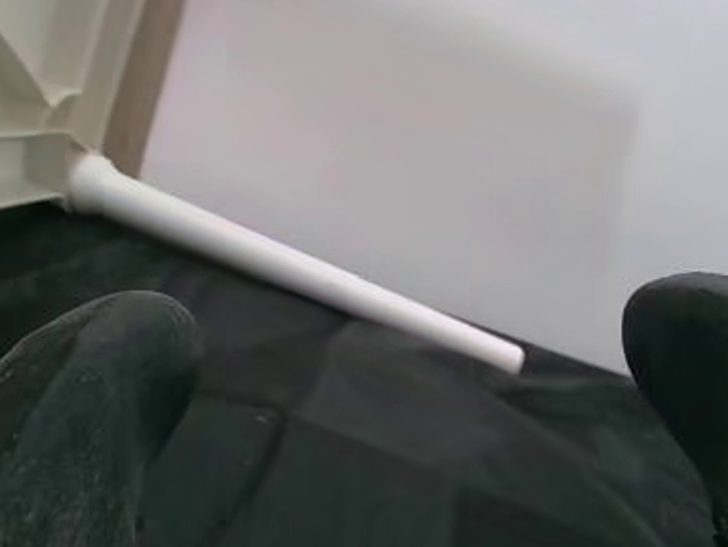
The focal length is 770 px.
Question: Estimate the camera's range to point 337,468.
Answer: approximately 381 mm

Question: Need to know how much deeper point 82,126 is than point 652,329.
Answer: approximately 485 mm

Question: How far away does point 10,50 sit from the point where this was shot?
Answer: approximately 457 mm

